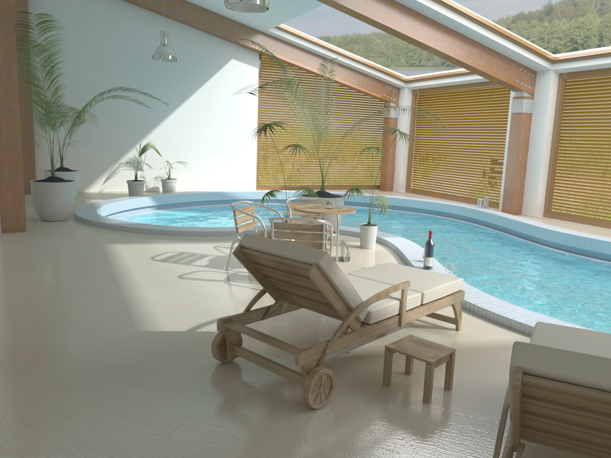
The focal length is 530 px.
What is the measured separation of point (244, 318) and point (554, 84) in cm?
997

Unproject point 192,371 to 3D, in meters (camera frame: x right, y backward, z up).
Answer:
(-0.71, -3.33, -0.90)

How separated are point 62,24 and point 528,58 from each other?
1012 centimetres

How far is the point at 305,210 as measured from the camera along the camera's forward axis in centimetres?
565

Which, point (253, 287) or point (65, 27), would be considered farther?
point (65, 27)

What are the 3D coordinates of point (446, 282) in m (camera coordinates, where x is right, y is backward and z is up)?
(1.07, -4.02, -0.41)

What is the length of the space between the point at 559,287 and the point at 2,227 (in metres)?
7.55

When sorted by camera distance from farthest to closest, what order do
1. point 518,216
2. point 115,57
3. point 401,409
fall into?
point 115,57
point 518,216
point 401,409

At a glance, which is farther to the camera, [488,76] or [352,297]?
[488,76]

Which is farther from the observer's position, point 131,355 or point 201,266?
point 201,266

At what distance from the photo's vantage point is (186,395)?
302 centimetres

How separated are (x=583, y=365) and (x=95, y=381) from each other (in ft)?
8.68

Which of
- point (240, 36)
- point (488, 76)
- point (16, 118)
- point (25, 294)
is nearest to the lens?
point (25, 294)

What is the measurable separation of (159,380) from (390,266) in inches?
83.8

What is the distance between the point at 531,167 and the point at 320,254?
9.84m

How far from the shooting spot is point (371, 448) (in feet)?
8.43

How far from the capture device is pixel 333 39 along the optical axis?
20.9 m

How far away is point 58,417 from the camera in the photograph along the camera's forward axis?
2.74 meters

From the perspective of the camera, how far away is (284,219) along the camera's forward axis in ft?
16.3

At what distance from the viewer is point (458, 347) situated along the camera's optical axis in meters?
3.88

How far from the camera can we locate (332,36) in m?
20.9

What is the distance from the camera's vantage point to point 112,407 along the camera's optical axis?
2862mm

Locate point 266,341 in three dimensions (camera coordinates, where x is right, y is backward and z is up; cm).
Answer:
(-23, -306, -65)
